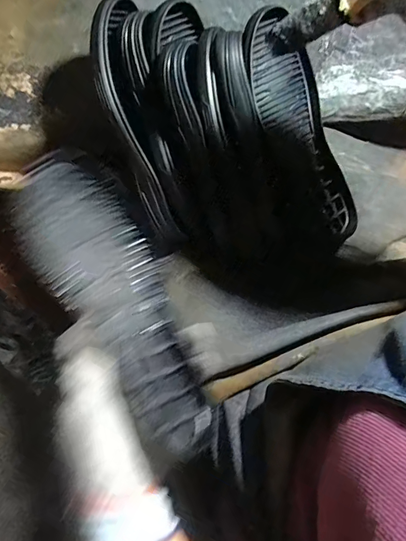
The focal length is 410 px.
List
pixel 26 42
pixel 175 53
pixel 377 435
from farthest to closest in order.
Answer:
pixel 26 42
pixel 175 53
pixel 377 435

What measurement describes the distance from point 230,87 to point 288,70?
9.8 centimetres

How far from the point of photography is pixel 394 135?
0.581 meters

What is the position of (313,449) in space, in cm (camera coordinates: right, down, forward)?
(8.3, 13.6, 30.7)

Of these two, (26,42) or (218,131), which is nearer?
(218,131)

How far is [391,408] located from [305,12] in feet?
0.957

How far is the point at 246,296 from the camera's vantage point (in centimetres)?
49.4

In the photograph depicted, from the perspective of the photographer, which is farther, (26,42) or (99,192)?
(26,42)

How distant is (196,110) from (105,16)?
13.4cm

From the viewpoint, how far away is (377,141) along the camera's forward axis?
0.594 meters

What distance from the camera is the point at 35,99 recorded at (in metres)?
0.503

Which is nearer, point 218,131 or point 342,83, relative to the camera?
point 218,131

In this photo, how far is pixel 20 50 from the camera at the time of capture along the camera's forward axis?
1.703ft

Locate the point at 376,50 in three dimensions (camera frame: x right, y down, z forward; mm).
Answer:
(225, -286, 536)

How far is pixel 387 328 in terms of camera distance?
12.94 inches

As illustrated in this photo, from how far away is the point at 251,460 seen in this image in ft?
1.192

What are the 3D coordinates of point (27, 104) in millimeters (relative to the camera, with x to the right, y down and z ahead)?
(-216, -204, 500)

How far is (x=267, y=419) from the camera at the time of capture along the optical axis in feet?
1.178

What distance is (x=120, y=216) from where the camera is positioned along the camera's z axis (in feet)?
1.222

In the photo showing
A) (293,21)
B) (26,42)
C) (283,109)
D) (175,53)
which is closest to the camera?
(293,21)

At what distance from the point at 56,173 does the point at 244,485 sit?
0.321 metres

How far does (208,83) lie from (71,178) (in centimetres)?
17.9

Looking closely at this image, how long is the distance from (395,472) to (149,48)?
434mm
